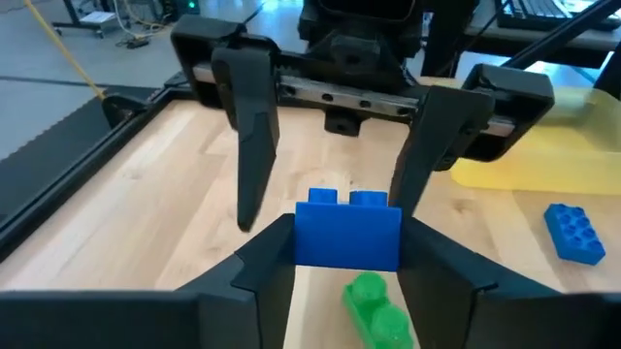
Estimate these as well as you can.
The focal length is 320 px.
Looking at this image, would you say the blue block @ (578, 245) sits more than 60 cm from the gripper's fingertips in a direct line? True or false?
false
On which side of the green block @ (380, 320) do the gripper's jaws appear in the photo, left or right?
left
In this photo, which way must the blue block @ (578, 245) travel vertically to reach the green block @ (380, 320): up or down?
down
